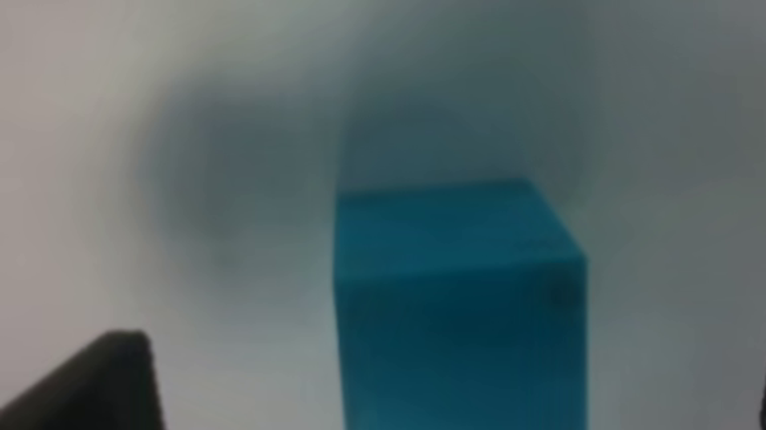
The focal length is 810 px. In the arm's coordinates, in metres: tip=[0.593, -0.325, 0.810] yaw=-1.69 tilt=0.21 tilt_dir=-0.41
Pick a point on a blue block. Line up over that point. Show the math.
Blue block: pixel (461, 282)
Going straight down, the gripper lands at: (440, 343)
Error right in the picture ≈ 0.004 m
Error up in the picture ≈ 0.010 m
Picture right, in the arm's axes = (cos(yaw), sin(yaw)) = (cos(-1.69), sin(-1.69)) = (-0.119, -0.993)
Picture up, in the arm's axes = (-sin(yaw), cos(yaw)) = (0.993, -0.119)
Move = error right · picture right + error up · picture up = 0.004 · (-0.119, -0.993) + 0.010 · (0.993, -0.119) = (0.009, -0.005) m
New position = tip + move = (0.593, -0.325) + (0.009, -0.005) = (0.602, -0.330) m
Distance to move = √(0.009² + (-0.005)²) = 0.010 m
Lined up before moving (within 0.02 m)? 0.010 < 0.02, so yes
